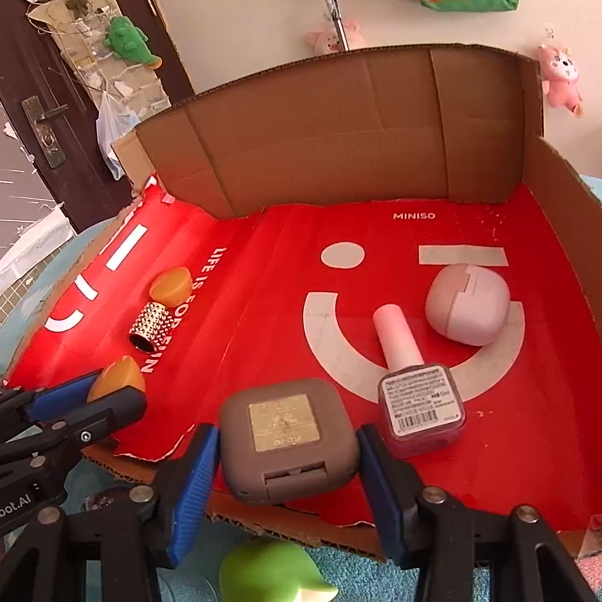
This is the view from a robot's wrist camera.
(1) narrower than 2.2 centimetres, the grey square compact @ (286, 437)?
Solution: No.
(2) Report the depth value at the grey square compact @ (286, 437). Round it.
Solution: 4 inches.
